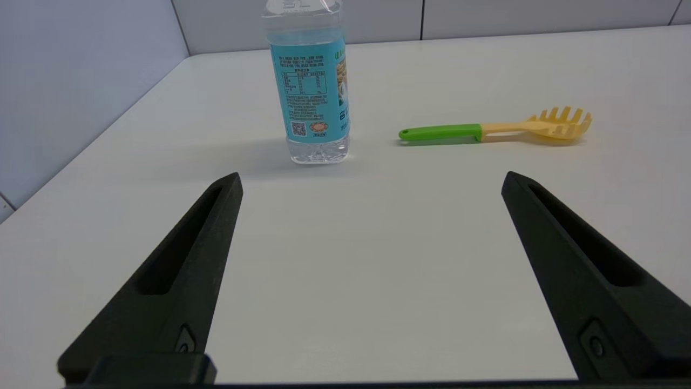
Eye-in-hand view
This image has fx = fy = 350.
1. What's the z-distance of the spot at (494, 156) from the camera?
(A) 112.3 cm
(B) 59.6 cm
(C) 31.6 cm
C
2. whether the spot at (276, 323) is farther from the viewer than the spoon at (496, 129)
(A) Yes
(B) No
B
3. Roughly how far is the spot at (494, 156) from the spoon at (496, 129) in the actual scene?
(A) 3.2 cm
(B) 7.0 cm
A
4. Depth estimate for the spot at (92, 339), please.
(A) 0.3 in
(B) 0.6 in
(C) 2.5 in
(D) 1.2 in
C
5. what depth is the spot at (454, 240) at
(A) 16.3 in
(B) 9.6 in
B
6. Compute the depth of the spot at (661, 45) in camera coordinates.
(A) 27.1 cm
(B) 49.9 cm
B
